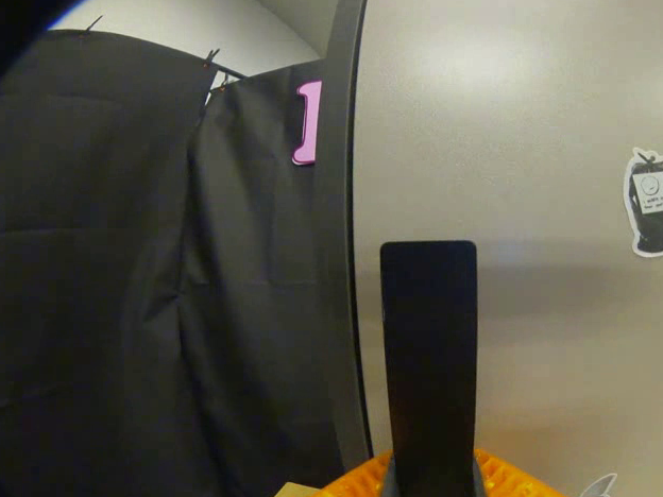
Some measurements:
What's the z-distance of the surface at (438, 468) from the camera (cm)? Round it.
9
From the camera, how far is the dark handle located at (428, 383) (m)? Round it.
0.10
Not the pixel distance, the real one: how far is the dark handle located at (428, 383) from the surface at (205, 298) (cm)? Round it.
78
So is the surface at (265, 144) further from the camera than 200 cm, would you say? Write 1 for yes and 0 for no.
0
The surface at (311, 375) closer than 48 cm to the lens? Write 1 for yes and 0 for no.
0
